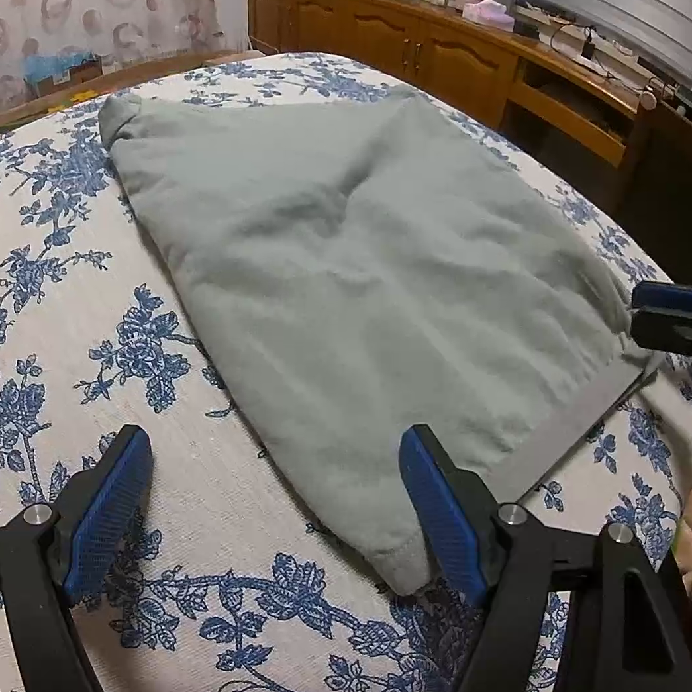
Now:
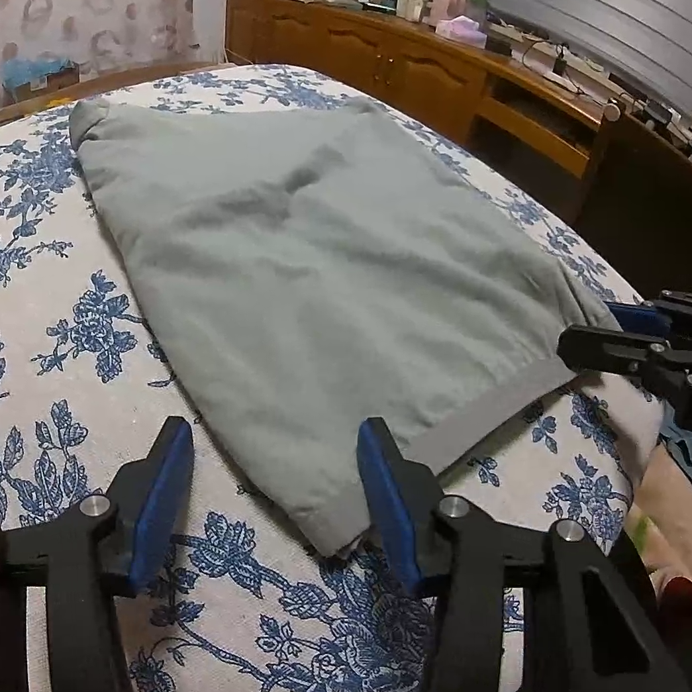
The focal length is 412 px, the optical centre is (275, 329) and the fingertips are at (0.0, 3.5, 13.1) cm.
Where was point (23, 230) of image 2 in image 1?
[55, 238]
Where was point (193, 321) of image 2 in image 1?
[252, 344]
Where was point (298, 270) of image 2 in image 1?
[360, 283]
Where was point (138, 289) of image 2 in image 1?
[190, 307]
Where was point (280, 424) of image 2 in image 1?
[350, 457]
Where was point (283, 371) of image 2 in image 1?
[350, 398]
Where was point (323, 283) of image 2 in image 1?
[386, 296]
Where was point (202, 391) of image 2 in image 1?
[267, 423]
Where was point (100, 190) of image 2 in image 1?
[140, 195]
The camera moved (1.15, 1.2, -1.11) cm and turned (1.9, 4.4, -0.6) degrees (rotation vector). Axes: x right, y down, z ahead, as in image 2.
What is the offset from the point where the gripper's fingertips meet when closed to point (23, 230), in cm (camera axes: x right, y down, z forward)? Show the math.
In image 1: (55, 238)
Lens distortion: too large to triangulate
Depth by eye ≈ 18.1 cm
Right of the camera ≈ -13.1 cm
Down from the camera ≈ -5.2 cm
Offset = (right, down, depth) − fingertips = (-13.1, -5.2, 18.1) − (0.0, 3.5, 13.1) = (-13.1, -8.7, 5.0) cm
If I closed now, would that point be between the fingertips? no
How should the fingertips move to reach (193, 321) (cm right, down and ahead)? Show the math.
In image 1: (252, 344)
Lens distortion: small
With the camera's turn undone = (252, 344) rotated by (-1.9, -4.4, 0.6) degrees = (220, 357)
Shift in y = 357 − 321 = 36 px
Pixels from centre = 357 − 329 = 28 px
Depth = (focal length × move down − pixels from centre × move ahead) ÷ shift = (412 × 1.2 − 28 × (-1.11)) ÷ 36 = (494.4 − (-31.08)) ÷ 36 = 525.48 ÷ 36 = 14.6 cm
Right of the camera = (x − centre x) × depth ÷ focal length = (193 − 275) × 14.6 ÷ 412 = -2.9 cm
Down from the camera = (y − centre y) × depth ÷ focal length = (321 − 329) × 14.6 ÷ 412 = -0.3 cm
Offset = (right, down, depth) − fingertips = (-2.9, -0.3, 14.6) − (0.0, 3.5, 13.1) = (-2.9, -3.8, 1.5) cm
If I closed now, would that point be between the fingertips? no
